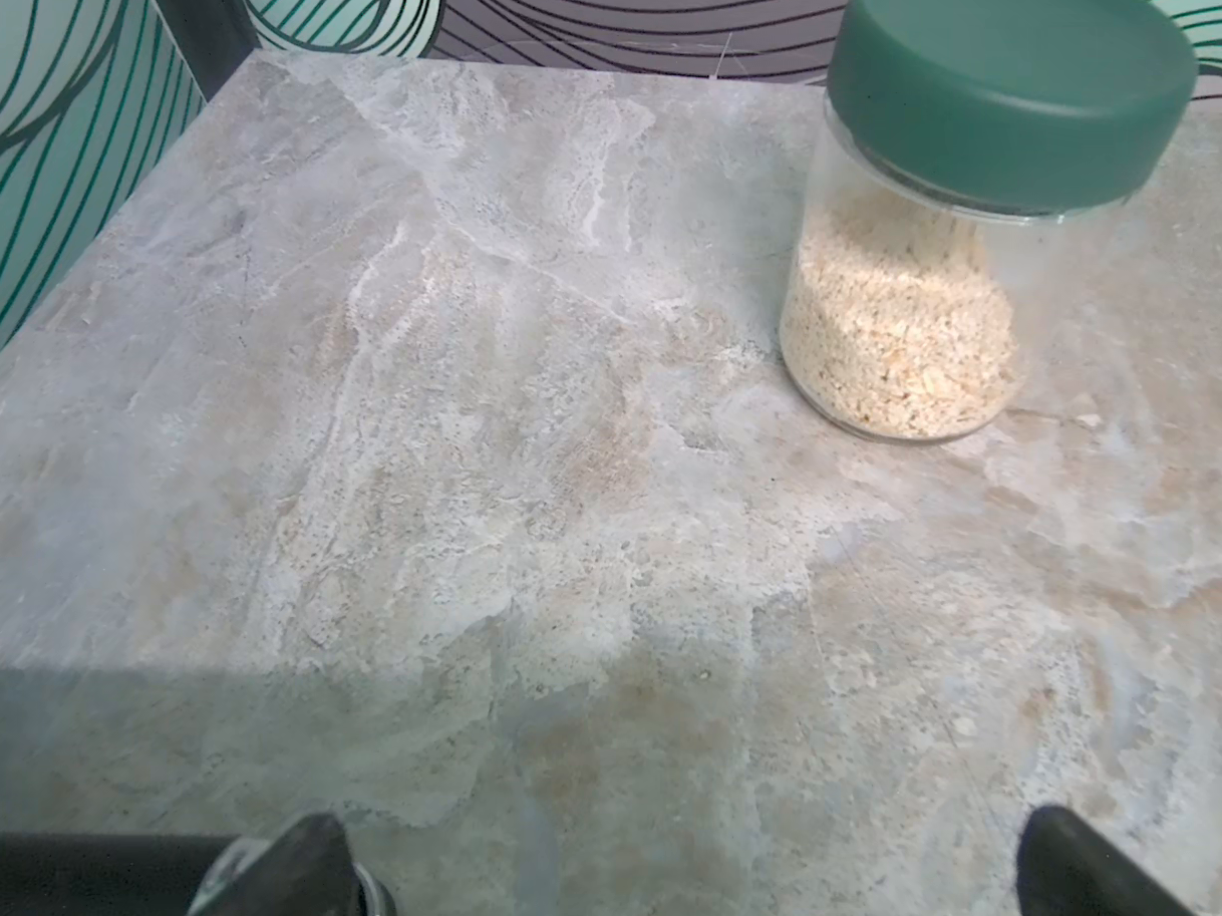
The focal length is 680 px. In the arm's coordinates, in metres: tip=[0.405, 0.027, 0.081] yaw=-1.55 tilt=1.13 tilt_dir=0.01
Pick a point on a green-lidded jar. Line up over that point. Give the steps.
Green-lidded jar: at (933, 251)
Spot straight below the gripper: (676, 899)
Offset right in the picture ≈ 0.064 m
Offset up in the picture ≈ 0.123 m
Picture right, in the arm's axes = (cos(yaw), sin(yaw)) = (cos(-1.55), sin(-1.55)) = (0.021, -1.000)
Picture up, in the arm's axes = (-sin(yaw), cos(yaw)) = (1.000, 0.021)
Move = offset right × picture right + offset up × picture up = 0.064 × (0.021, -1.000) + 0.123 × (1.000, 0.021) = (0.124, -0.061) m
New position = tip + move = (0.405, 0.027) + (0.124, -0.061) = (0.529, -0.034) m
Distance to move = √(0.124² + (-0.061)²) = 0.138 m
Lined up already (within 0.02 m)? 0.138 ≥ 0.02, so no
